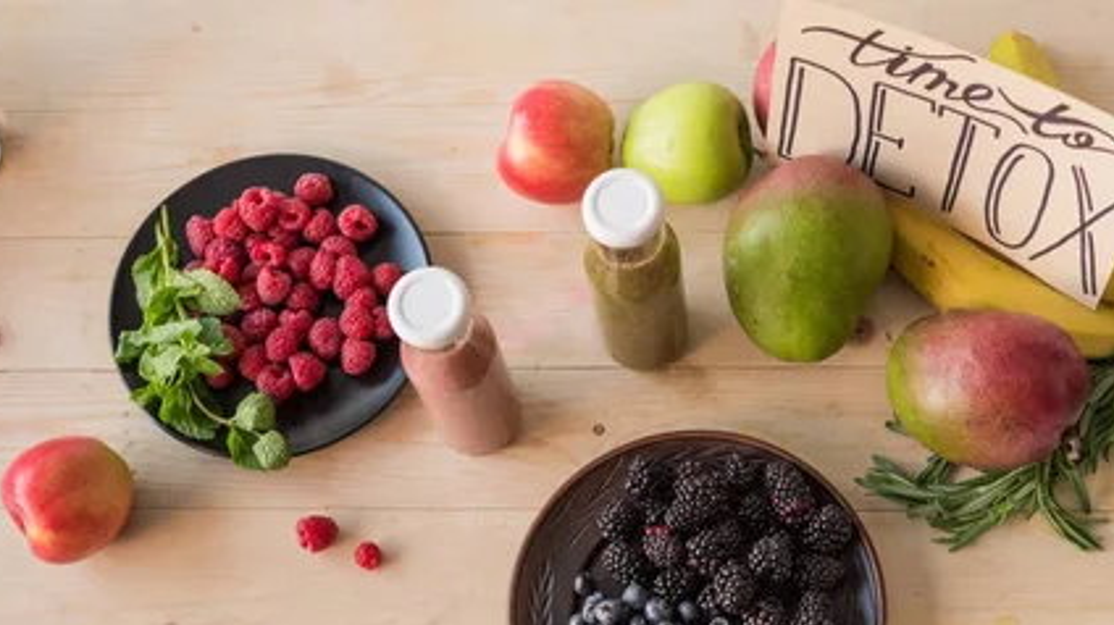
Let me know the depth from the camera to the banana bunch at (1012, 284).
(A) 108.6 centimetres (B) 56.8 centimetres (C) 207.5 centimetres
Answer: (A)
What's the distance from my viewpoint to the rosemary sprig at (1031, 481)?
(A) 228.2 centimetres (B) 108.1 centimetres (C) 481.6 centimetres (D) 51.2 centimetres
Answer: (B)
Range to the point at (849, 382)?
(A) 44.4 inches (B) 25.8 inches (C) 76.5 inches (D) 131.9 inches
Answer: (A)
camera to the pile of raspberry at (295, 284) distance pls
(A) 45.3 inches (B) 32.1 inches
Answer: (A)
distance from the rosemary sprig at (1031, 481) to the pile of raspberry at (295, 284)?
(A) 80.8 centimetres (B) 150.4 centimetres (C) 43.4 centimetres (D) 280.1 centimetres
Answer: (C)
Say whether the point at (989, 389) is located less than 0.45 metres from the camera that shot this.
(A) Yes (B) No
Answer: (B)
